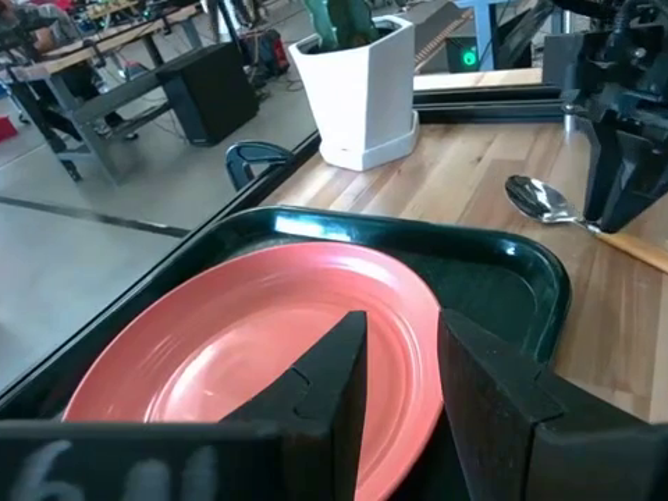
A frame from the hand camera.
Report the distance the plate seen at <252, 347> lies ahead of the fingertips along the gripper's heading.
roughly 19.7 centimeters

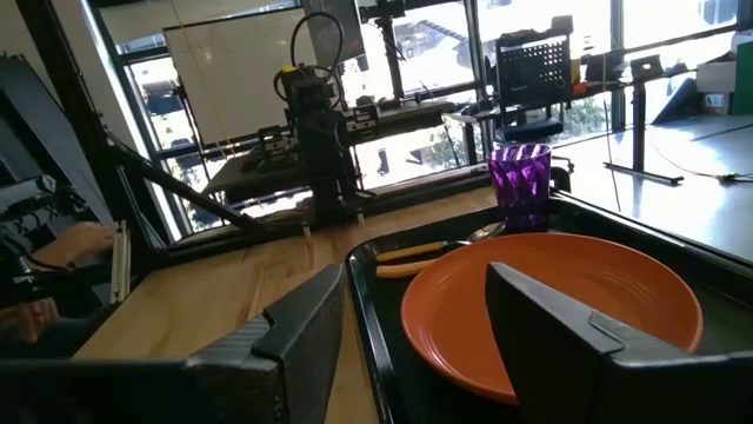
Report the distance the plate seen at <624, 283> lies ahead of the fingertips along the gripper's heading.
roughly 22.7 centimeters

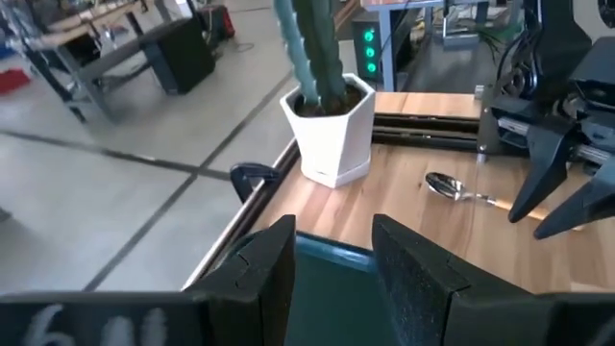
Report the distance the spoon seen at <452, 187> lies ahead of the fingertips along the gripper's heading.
roughly 32.4 centimeters

